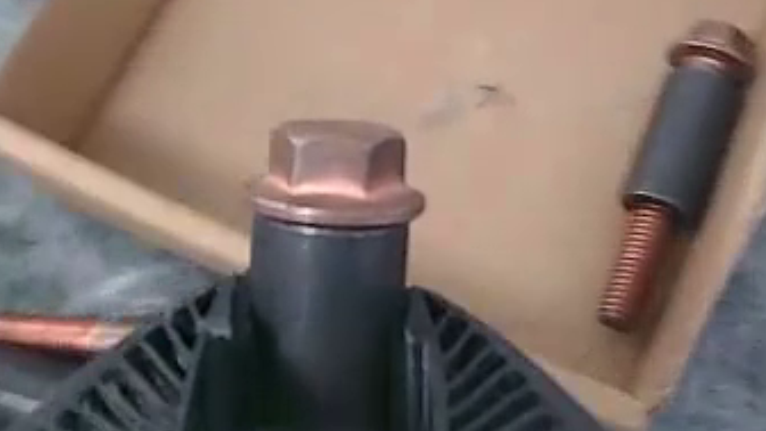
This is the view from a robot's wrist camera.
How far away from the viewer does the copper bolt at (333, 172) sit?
11.3 centimeters
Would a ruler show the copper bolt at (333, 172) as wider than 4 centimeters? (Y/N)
N
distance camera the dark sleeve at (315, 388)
11.5 centimeters
